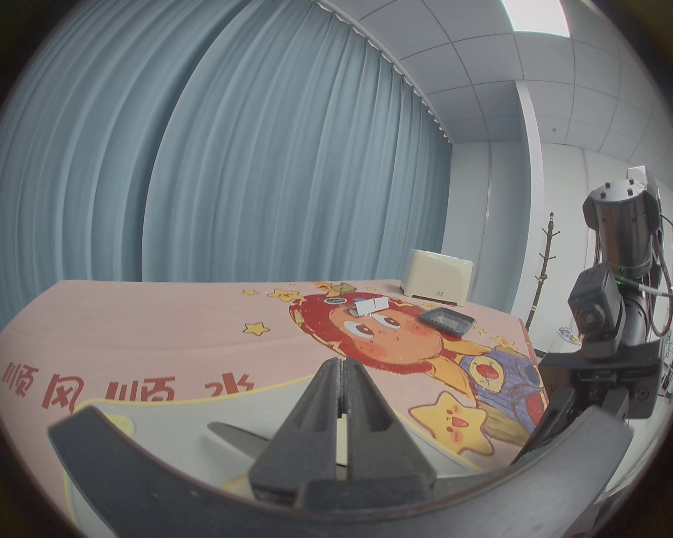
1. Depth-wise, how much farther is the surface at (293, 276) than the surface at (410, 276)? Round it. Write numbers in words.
Fifty-one centimetres
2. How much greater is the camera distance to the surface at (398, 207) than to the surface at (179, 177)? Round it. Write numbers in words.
One hundred five centimetres
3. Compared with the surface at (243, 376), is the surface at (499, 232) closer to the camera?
No
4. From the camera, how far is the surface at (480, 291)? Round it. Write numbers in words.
Two hundred fifteen centimetres
